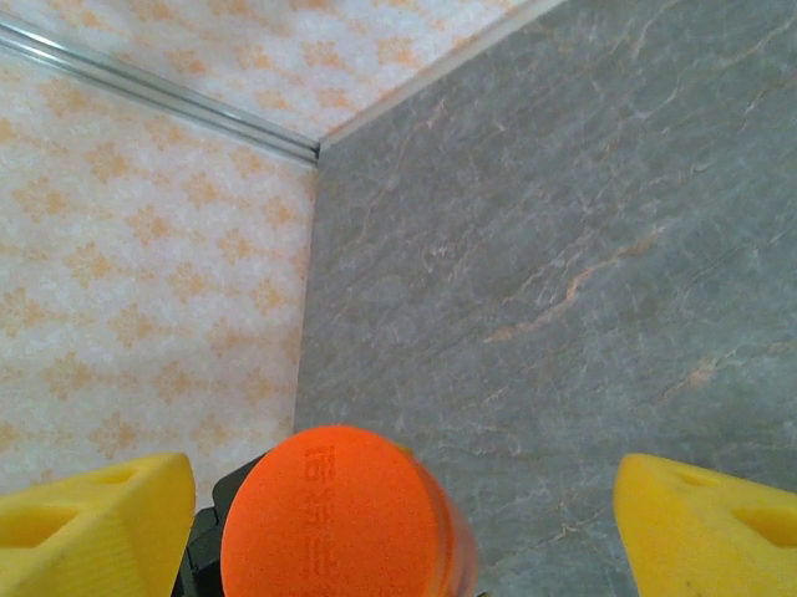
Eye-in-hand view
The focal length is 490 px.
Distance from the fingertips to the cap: 1 inch.
